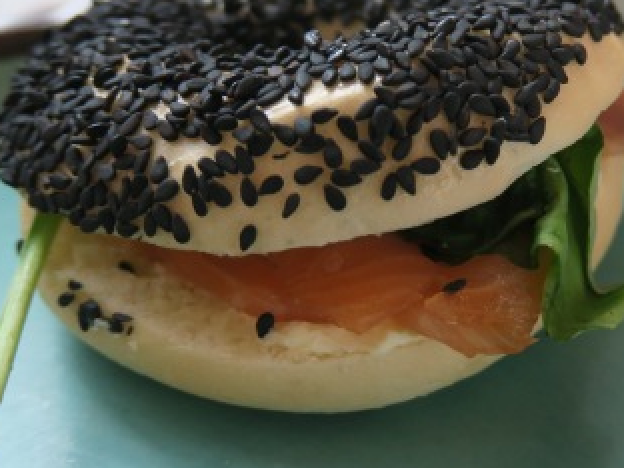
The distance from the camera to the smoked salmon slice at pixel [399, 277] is 17 centimeters.
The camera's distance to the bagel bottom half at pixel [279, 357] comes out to 16 centimeters.
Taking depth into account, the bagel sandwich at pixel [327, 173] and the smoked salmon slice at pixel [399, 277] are 2 centimeters apart.
